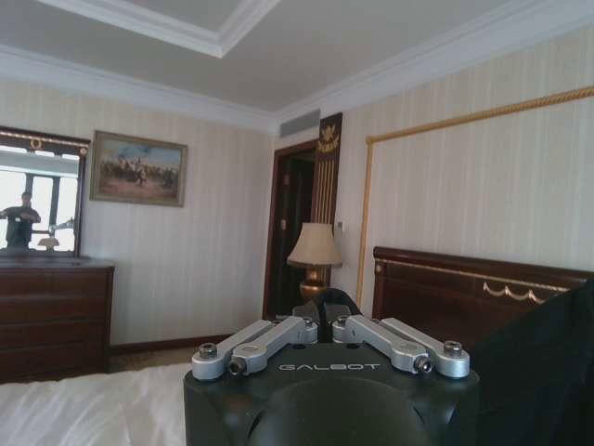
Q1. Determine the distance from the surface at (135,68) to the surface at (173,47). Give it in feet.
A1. 1.9

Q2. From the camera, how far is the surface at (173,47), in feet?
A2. 8.3

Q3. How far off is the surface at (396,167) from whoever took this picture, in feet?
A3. 8.1

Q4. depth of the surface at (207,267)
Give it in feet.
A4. 12.0

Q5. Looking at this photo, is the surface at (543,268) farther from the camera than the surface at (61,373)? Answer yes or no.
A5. No.

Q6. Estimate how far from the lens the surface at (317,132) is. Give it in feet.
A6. 10.8

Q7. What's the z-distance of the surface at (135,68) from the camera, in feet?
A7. 9.6

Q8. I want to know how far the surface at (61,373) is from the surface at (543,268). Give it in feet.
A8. 10.1

